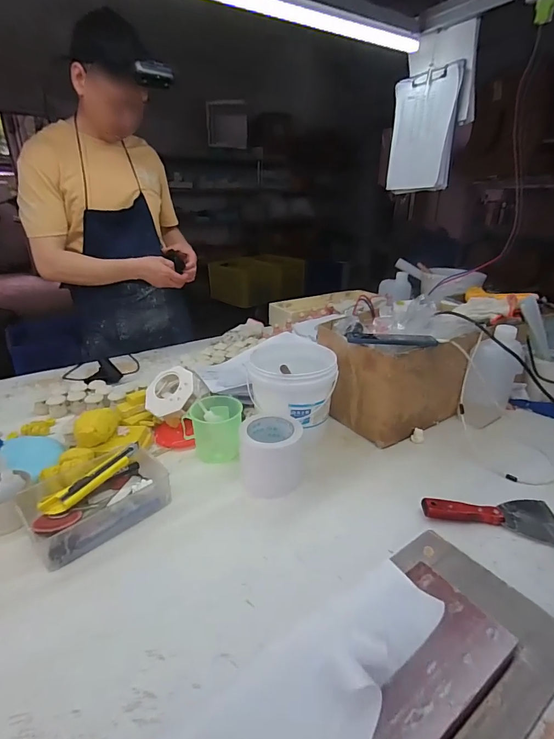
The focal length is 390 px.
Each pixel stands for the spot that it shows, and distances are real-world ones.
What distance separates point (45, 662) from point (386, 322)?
79.0cm

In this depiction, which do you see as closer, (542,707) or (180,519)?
(542,707)

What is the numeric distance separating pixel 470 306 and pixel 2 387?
120.5cm

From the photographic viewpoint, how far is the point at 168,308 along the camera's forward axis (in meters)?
1.263

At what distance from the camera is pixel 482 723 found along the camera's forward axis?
0.365 meters

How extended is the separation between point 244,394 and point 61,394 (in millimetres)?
448

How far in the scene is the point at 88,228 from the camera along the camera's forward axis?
109.2 cm

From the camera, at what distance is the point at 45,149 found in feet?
3.282

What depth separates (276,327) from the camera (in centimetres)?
130.5

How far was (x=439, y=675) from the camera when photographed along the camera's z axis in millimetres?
378

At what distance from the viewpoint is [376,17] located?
3.586 ft

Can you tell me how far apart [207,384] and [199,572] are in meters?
0.425

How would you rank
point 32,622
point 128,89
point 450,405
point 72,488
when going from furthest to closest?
point 128,89
point 450,405
point 72,488
point 32,622

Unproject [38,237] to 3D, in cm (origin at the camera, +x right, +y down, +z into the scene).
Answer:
(-63.0, -34.9, 102.1)

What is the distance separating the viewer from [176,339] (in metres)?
1.330

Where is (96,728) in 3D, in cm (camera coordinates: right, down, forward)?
(-17.0, 33.9, 36.5)

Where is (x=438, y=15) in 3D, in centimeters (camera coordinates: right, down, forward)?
(43.5, -95.1, 103.9)

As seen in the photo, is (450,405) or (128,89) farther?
(128,89)

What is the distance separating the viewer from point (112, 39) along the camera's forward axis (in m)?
0.939

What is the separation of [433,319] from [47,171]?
40.77 inches

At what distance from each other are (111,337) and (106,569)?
2.670 ft

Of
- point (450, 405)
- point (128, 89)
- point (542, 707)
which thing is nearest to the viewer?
point (542, 707)

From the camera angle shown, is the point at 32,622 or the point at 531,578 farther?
the point at 531,578
